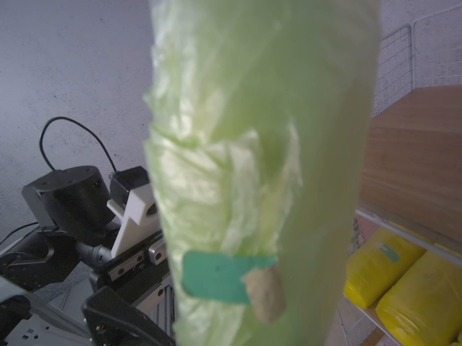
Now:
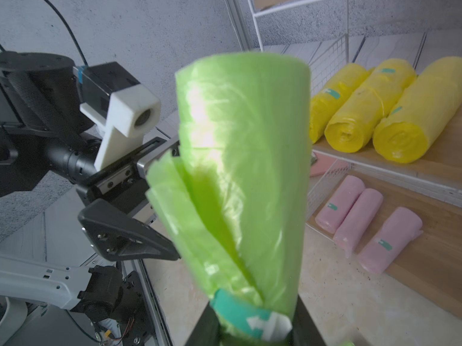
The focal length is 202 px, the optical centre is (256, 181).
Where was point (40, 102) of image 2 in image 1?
moved
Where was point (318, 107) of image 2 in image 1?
[368, 272]
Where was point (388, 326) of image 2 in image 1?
out of view
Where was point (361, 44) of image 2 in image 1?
hidden
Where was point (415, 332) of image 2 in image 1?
out of view
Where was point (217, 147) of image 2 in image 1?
moved
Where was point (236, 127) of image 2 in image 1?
moved
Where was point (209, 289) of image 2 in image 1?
moved
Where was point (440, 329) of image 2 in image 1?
out of view
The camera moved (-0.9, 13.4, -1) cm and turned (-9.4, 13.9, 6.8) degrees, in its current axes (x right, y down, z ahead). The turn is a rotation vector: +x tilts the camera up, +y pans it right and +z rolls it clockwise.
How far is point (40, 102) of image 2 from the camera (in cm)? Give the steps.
Same point in image 1: it moved, so can't triangulate
Estimated depth ≈ 17.3 cm
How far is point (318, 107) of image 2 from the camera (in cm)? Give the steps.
Same point in image 1: (368, 272)
Lens distortion: small, but non-square pixels can throw off triangulation
Estimated depth ≈ 26.9 cm
